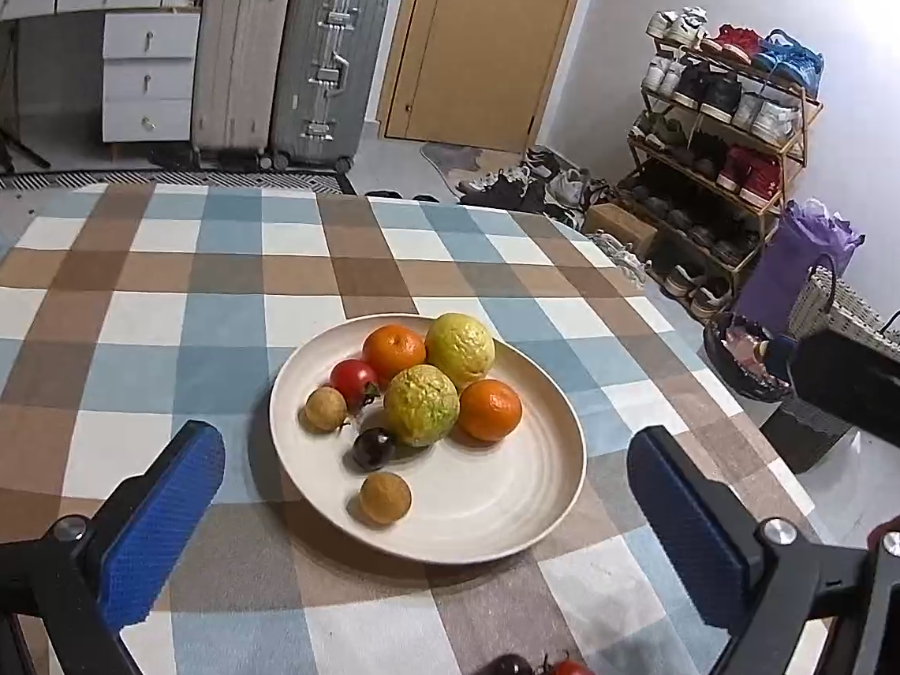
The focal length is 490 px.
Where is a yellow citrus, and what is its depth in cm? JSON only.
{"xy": [459, 349], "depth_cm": 32.3}
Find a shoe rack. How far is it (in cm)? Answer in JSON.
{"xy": [722, 139], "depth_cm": 149.6}
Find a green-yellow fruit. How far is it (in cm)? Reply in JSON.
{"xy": [420, 407], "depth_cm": 27.1}
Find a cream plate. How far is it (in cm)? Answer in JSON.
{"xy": [548, 501], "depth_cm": 26.8}
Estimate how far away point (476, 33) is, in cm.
221.1
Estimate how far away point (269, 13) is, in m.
1.409
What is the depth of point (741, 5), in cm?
142.6
